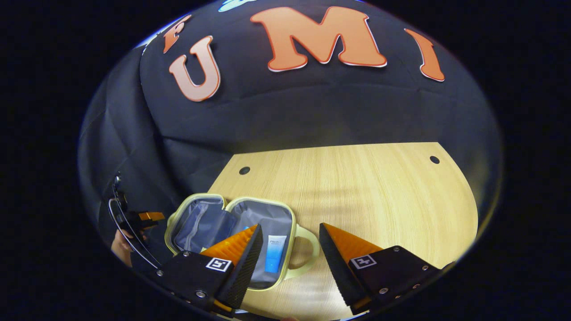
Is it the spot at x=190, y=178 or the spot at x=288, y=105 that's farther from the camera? the spot at x=190, y=178
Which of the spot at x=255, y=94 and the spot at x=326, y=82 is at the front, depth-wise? the spot at x=326, y=82
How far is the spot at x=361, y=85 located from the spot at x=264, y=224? 22.1 inches
